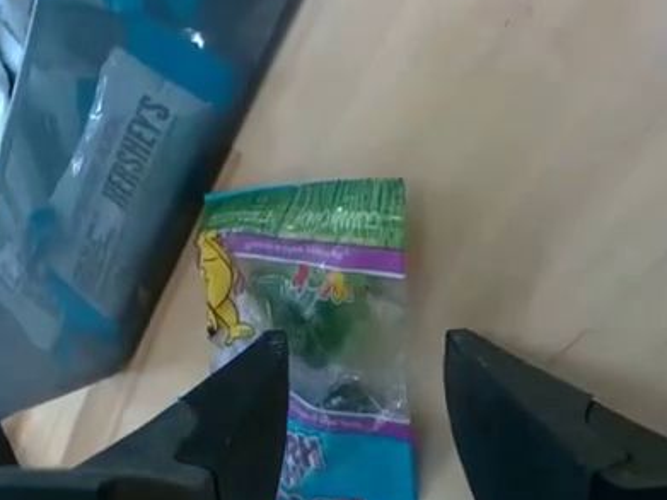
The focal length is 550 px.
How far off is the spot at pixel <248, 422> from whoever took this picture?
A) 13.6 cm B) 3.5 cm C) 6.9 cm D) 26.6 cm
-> C
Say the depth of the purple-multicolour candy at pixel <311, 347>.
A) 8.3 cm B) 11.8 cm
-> B
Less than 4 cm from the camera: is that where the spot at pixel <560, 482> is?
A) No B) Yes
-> A
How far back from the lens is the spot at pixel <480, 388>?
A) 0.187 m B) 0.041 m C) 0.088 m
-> C
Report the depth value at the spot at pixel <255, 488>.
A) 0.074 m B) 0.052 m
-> A
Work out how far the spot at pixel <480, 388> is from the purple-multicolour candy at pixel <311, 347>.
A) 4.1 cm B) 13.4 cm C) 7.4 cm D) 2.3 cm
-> A
